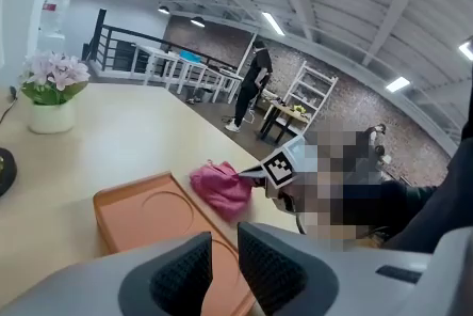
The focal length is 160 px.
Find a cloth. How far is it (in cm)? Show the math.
Position in the image: (219, 187)
Opposite edges: (206, 203), (236, 173)
Size in pixels = sqrt((236 - 206)^2 + (203 - 173)^2) = 42 px
Physical size: about 10.3 cm
Distance = focal length * physical size / size in pixels = 160 * 10.3 / 42 = 39.2 cm
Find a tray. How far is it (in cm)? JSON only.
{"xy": [147, 211], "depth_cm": 21.8}
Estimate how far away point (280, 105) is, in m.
2.897
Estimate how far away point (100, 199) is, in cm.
19.3
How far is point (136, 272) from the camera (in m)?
0.049
